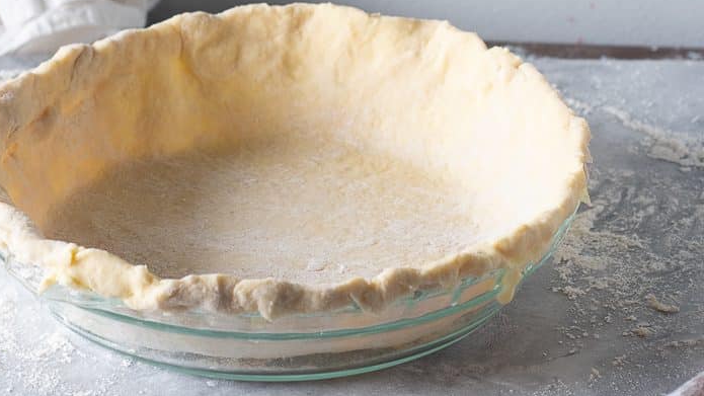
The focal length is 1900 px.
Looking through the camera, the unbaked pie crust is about 86.9 centimetres away.
